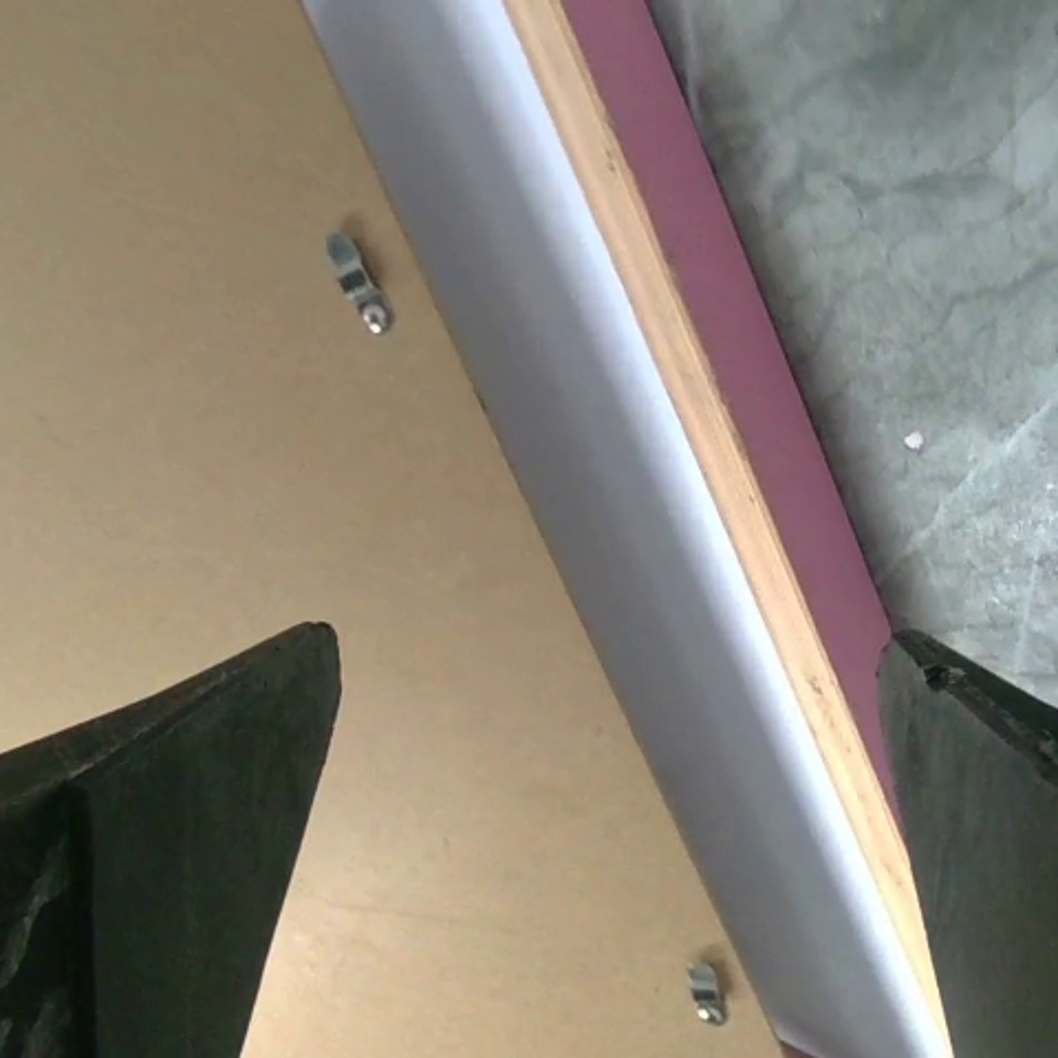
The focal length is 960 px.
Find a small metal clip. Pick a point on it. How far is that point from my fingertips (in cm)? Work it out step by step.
Where the fingertips would meet: at (608, 645), depth ≈ 14.9 cm
Small metal clip: at (364, 296), depth ≈ 20.9 cm
Ahead = object depth - fingertip depth = 20.9 - 14.9 = 6.0 cm
Right of the fingertips ≈ -5.6 cm
Down from the fingertips ≈ -6.9 cm
Distance = √(ahead² + right² + down²) = √(6.0² + (-5.6)² + (-6.9)²) = 10.7 cm
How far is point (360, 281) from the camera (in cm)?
20.7
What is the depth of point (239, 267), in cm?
21.6
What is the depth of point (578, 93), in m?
0.177
